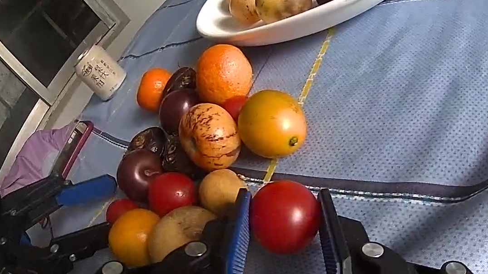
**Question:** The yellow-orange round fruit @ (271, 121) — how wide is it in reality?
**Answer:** 3.6 cm, roughly.

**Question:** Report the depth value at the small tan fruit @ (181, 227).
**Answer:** Close to 11.7 cm.

